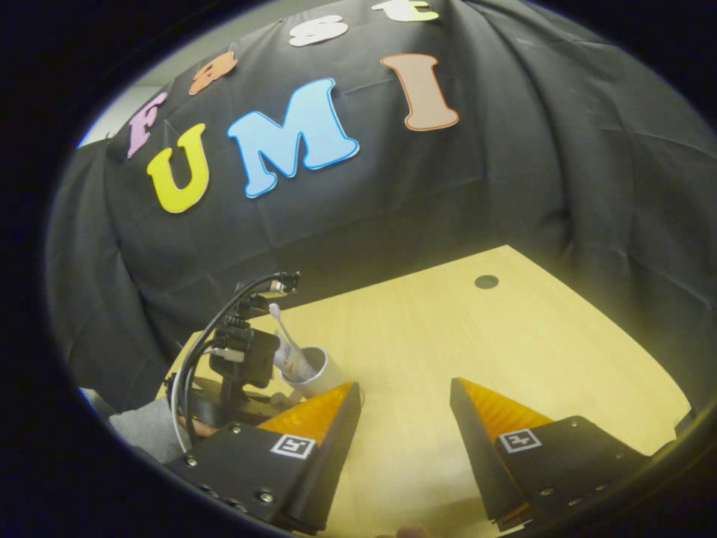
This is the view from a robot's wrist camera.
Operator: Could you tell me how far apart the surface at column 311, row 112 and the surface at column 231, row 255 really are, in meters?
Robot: Best guess: 0.557 m.
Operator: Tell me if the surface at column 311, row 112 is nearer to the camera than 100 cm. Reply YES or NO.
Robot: YES
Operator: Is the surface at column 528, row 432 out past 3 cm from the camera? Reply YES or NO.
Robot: YES
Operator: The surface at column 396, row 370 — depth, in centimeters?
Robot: Approximately 38.3 cm.
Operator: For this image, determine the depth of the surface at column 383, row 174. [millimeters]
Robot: Looks like 589 mm.
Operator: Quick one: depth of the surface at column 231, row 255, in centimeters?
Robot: I'd say 73.6 cm.
